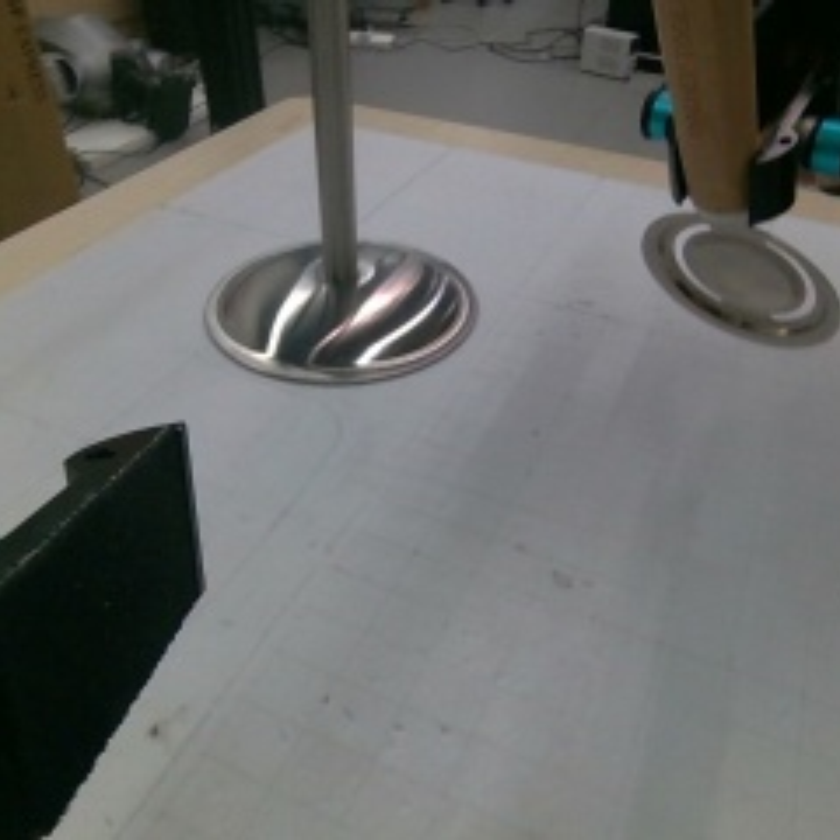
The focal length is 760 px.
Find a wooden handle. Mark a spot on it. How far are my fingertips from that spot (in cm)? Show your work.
Where the fingertips would meet: at (520, 470), depth ≈ 11.4 cm
Wooden handle: at (708, 103), depth ≈ 19.3 cm
Ahead = object depth − fingertip depth = 19.3 − 11.4 = 7.9 cm
Right of the fingertips ≈ 5.5 cm
Down from the fingertips ≈ -8.8 cm
Total distance = √(ahead² + right² + down²) = √(7.9² + 5.5² + (-8.8)²) = 13.0 cm
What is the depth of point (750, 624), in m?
0.277
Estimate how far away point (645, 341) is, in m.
0.414
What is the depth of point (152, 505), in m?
0.083
